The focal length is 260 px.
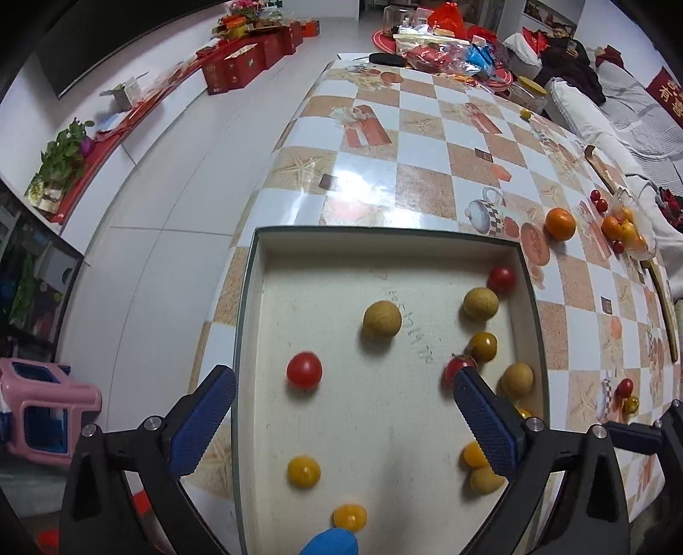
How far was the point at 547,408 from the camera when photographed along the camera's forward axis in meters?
0.134

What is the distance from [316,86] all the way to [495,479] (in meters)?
0.511

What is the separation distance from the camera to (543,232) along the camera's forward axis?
23.0 centimetres

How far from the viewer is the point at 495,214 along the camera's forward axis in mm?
235

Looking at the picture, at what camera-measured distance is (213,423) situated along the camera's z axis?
82 millimetres

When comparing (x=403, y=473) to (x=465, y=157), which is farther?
(x=465, y=157)

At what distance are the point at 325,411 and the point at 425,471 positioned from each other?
3.32 inches

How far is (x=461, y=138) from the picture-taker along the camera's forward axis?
0.284 m

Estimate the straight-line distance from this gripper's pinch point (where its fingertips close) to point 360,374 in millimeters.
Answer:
47

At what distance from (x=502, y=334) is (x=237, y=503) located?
22.7cm

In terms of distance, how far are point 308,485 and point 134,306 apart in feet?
3.316

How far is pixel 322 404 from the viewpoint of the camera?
6.43 inches

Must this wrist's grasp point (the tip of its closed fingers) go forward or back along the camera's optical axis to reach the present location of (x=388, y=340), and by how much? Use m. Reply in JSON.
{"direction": "forward", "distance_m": 0.050}

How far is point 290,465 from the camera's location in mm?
135

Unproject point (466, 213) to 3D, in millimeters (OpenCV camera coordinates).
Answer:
(121, -77, 233)

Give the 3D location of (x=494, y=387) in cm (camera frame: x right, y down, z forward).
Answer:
(11.6, 7.3, 16.9)

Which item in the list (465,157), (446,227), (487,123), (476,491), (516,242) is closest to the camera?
(476,491)

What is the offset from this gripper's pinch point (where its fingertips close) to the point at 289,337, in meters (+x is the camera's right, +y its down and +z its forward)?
(-0.038, -0.002, 0.049)

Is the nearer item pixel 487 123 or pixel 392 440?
pixel 392 440

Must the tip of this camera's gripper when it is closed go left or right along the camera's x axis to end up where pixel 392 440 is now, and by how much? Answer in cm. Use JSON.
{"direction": "right", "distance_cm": 3.3}

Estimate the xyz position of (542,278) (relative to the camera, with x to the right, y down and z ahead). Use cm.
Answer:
(19.9, -1.4, 20.9)

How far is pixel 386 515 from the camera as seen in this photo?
0.133m

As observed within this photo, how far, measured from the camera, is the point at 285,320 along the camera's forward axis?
184 mm

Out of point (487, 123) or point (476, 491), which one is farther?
point (487, 123)

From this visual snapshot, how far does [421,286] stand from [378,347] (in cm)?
5.8

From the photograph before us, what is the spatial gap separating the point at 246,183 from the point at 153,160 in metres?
0.746

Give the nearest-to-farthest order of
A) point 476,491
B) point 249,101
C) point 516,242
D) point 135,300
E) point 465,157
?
point 476,491 < point 516,242 < point 465,157 < point 135,300 < point 249,101
